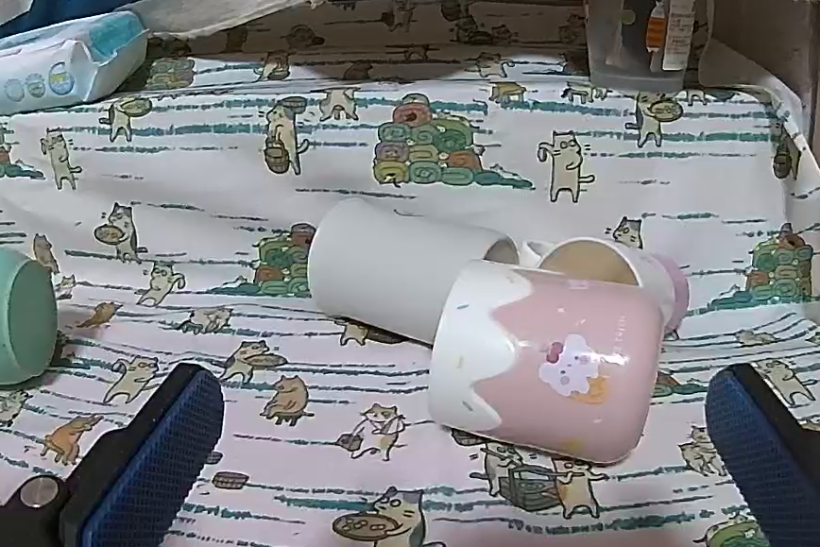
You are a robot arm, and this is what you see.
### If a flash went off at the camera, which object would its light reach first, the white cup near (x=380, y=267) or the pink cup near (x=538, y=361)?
the pink cup

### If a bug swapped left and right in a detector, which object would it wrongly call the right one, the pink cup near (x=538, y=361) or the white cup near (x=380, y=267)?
the white cup

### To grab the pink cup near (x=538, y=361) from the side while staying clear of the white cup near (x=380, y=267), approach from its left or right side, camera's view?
right

